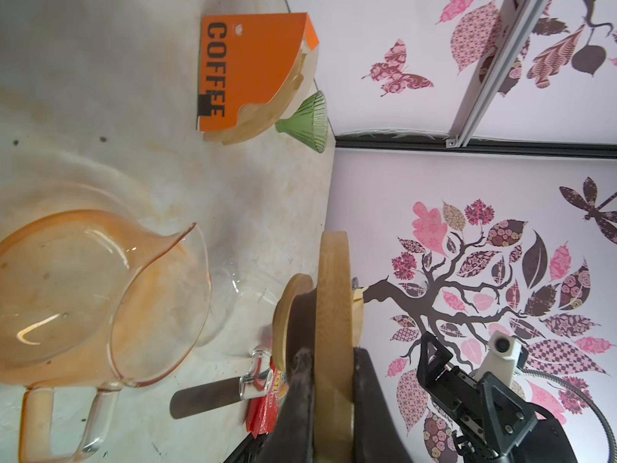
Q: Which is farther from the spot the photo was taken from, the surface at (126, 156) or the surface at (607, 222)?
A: It would be the surface at (607, 222).
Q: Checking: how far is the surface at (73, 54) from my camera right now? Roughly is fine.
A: 18 cm or so.
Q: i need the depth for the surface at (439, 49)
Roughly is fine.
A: Around 54 cm.
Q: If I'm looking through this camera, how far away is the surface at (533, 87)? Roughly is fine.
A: 56 cm or so.
